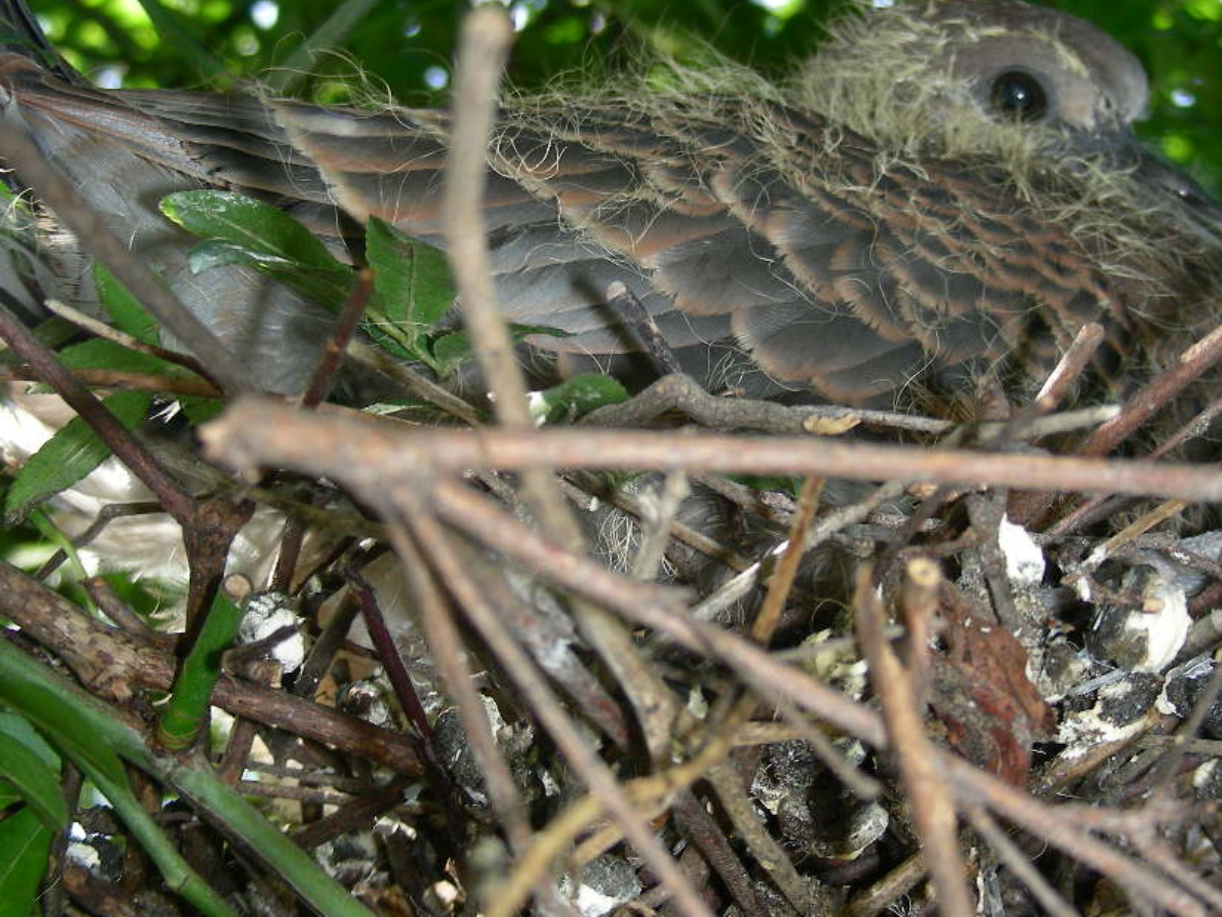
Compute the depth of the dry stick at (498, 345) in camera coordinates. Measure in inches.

8.1

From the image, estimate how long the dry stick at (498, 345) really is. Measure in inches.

2.8

